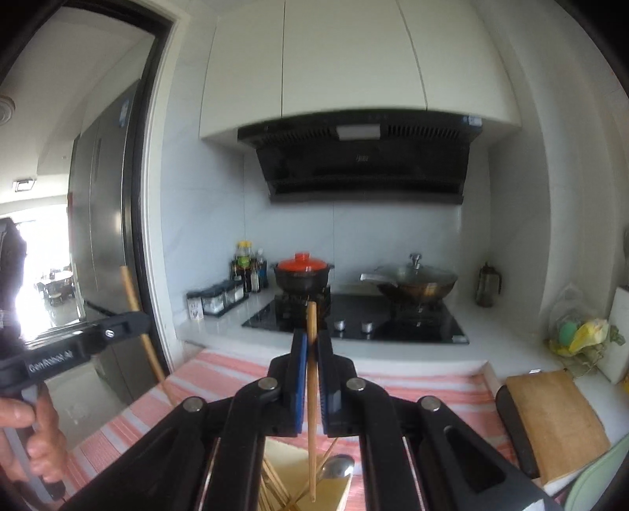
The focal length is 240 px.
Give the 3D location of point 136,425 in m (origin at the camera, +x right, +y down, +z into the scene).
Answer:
(-0.390, 0.344, 0.351)

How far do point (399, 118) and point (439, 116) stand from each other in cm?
13.7

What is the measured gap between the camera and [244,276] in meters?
1.127

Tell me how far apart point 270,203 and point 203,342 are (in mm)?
753

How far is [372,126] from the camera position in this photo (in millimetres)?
686

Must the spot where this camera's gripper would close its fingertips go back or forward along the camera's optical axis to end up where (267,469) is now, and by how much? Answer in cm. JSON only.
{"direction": "forward", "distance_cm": 11.2}

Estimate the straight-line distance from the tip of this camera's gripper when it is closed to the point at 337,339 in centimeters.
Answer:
59.5

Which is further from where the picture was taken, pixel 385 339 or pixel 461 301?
pixel 461 301

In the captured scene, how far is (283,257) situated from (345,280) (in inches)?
13.08

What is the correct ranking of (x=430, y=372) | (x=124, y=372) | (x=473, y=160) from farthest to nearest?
1. (x=124, y=372)
2. (x=473, y=160)
3. (x=430, y=372)

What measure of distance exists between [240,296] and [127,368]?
0.755 metres

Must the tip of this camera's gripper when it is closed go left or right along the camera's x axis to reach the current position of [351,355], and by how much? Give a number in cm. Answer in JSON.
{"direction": "right", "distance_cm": 10.8}

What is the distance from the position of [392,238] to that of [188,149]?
956 mm

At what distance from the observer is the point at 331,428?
0.067m

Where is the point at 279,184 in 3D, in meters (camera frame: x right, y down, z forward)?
(-0.140, -0.392, 1.038)

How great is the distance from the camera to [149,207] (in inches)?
25.04

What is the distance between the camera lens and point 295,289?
886 mm

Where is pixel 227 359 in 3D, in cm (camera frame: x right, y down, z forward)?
(-25.2, 26.7, 66.7)

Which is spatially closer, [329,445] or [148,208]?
[329,445]

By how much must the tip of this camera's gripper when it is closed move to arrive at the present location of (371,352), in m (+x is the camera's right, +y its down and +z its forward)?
(0.165, 0.184, 0.488)

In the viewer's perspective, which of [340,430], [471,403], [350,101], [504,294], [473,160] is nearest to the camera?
[340,430]

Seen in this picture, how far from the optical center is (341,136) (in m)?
0.789

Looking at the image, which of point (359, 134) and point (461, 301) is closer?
point (359, 134)

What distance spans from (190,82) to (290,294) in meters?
0.990

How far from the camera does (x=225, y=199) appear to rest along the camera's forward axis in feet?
3.452

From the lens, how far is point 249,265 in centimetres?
114.5

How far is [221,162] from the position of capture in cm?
98.9
